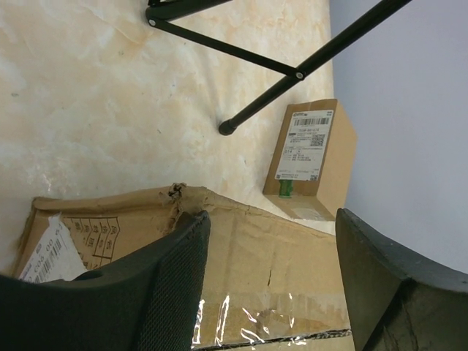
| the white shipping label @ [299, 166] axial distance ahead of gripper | 0.254 metres. |
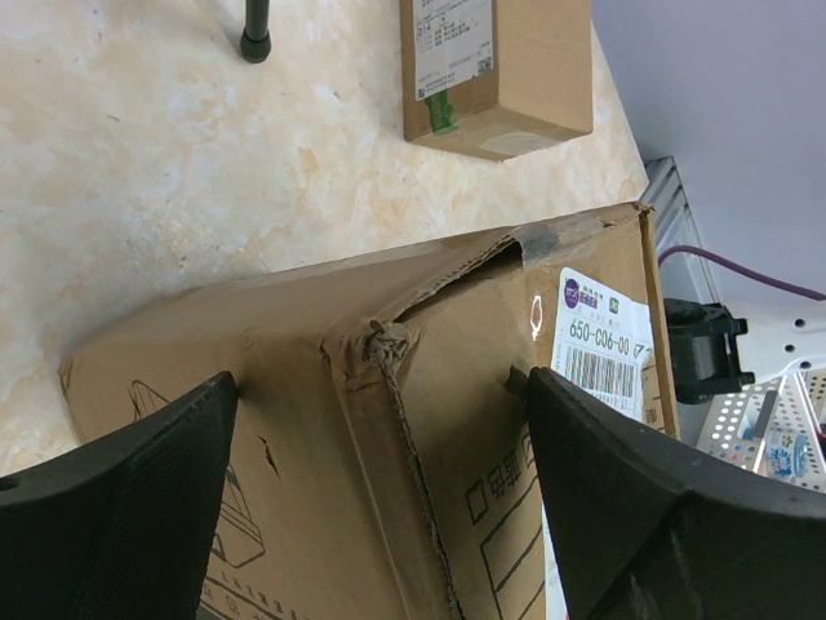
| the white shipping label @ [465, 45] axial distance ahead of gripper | 0.309 metres. |
